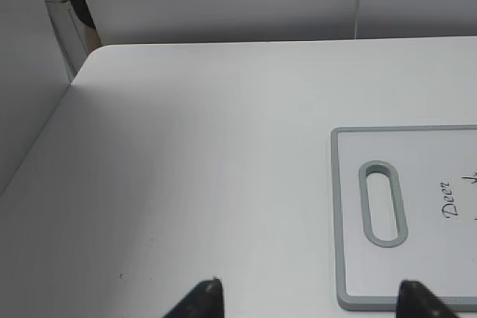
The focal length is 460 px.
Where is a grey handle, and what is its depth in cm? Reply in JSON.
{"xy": [371, 167], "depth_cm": 48.7}
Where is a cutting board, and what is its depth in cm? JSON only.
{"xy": [443, 225], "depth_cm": 43.3}
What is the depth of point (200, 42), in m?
0.72
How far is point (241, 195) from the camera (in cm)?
47.6
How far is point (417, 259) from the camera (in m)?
0.41
